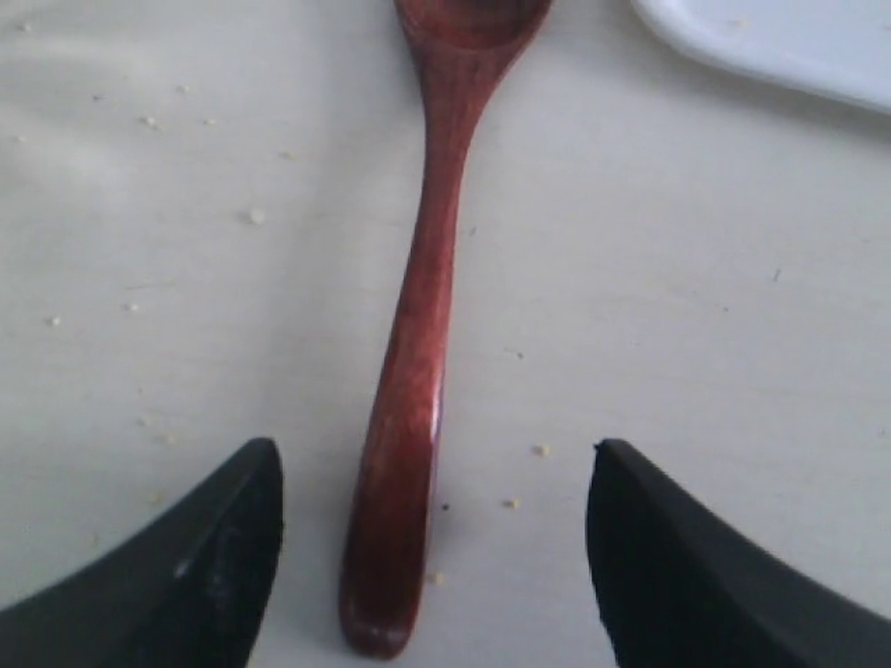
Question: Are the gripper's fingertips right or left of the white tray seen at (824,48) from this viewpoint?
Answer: left

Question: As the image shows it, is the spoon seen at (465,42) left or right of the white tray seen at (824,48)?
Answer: left

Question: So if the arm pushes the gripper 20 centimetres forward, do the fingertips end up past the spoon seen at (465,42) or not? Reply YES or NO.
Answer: YES

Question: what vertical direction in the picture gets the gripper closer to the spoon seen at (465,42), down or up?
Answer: up

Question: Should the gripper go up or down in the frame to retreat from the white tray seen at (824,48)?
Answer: down

